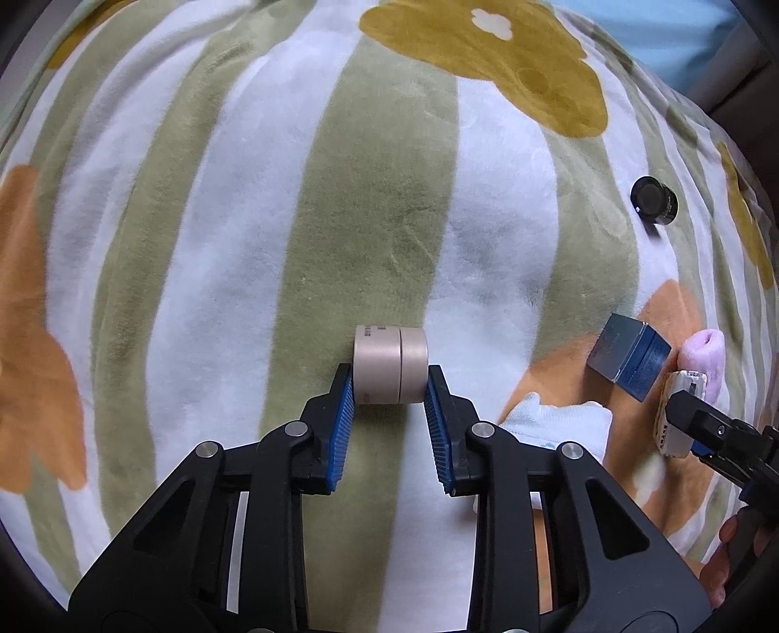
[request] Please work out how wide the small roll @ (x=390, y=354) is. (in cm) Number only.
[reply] 2.5
